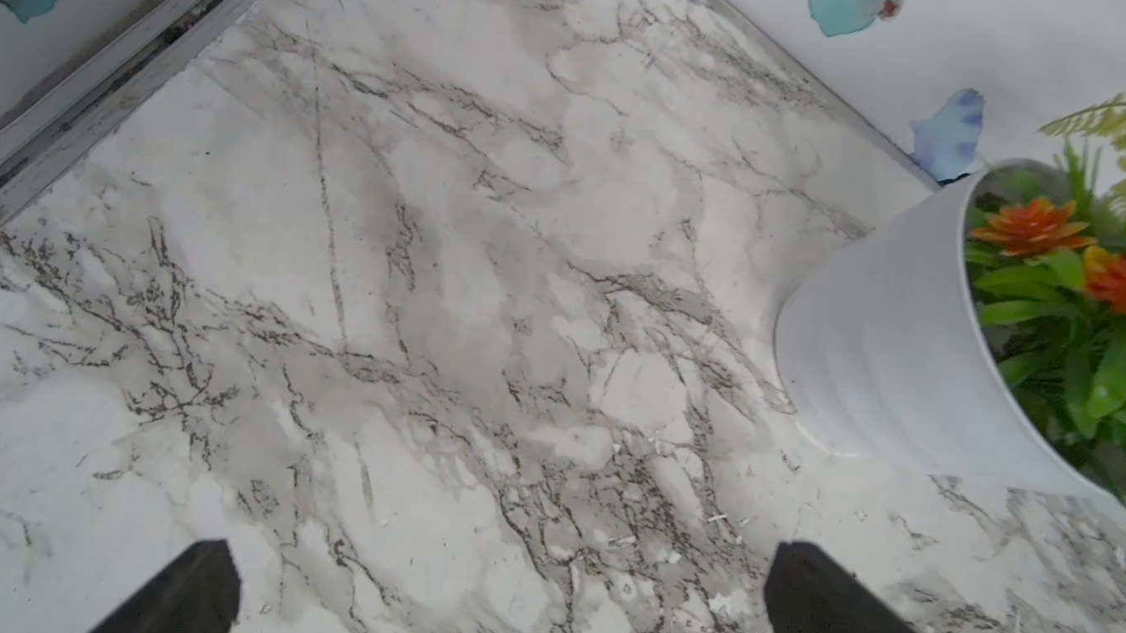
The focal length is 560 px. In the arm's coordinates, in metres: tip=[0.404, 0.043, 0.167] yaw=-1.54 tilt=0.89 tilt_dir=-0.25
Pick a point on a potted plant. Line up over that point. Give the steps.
Potted plant: pixel (1041, 336)
Spot straight below the gripper: (376, 517)
Gap right in the picture ≈ 0.220 m
Gap up in the picture ≈ 0.059 m
Picture right, in the arm's axes = (cos(yaw), sin(yaw)) = (cos(-1.54), sin(-1.54)) = (0.031, -1.000)
Picture up, in the arm's axes = (-sin(yaw), cos(yaw)) = (1.000, 0.031)
Move = gap right · picture right + gap up · picture up = 0.220 · (0.031, -1.000) + 0.059 · (1.000, 0.031) = (0.066, -0.218) m
Goal = tip + move = (0.404, 0.043) + (0.066, -0.218) = (0.470, -0.175) m
Distance to move = √(0.066² + (-0.218)²) = 0.228 m
Lined up before the move (within 0.02 m)? 0.228 ≥ 0.02, so no
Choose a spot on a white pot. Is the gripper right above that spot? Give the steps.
White pot: pixel (897, 388)
Spot straight below the gripper: (376, 517)
Gap right in the picture ≈ 0.201 m
Gap up in the picture ≈ 0.047 m
Picture right, in the arm's axes = (cos(yaw), sin(yaw)) = (cos(-1.54), sin(-1.54)) = (0.031, -1.000)
Picture up, in the arm's axes = (-sin(yaw), cos(yaw)) = (1.000, 0.031)
Move = gap right · picture right + gap up · picture up = 0.201 · (0.031, -1.000) + 0.047 · (1.000, 0.031) = (0.053, -0.200) m
Goal = tip + move = (0.404, 0.043) + (0.053, -0.200) = (0.457, -0.157) m
Distance to move = √(0.053² + (-0.200)²) = 0.207 m
Lined up (within 0.02 m)? 0.207 ≥ 0.02, so no
